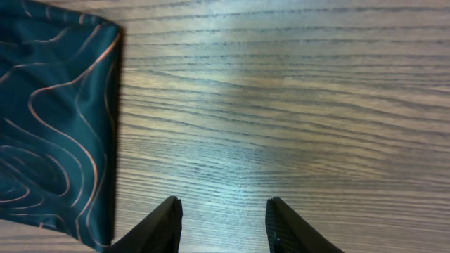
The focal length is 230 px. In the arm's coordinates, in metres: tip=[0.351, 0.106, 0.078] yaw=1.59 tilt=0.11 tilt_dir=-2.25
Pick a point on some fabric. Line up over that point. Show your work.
Fabric: at (60, 42)
Where the gripper would land: (232, 132)
Gap right in the image ≈ -0.125 m
Gap up in the image ≈ 0.064 m
Image right, in the arm's axes = (cos(yaw), sin(yaw)) = (cos(1.59), sin(1.59)) = (-0.019, 1.000)
Image up, in the arm's axes = (-sin(yaw), cos(yaw)) = (-1.000, -0.019)
Move = gap right × image right + gap up × image up = -0.125 × (-0.019, 1.000) + 0.064 × (-1.000, -0.019) = (-0.062, -0.126) m
Target = tip + move = (0.351, 0.106) + (-0.062, -0.126) = (0.289, -0.020) m
Length of the move = √((-0.062)² + (-0.126)²) = 0.140 m
Lined up before the move (within 0.02 m)? 0.140 ≥ 0.02, so no
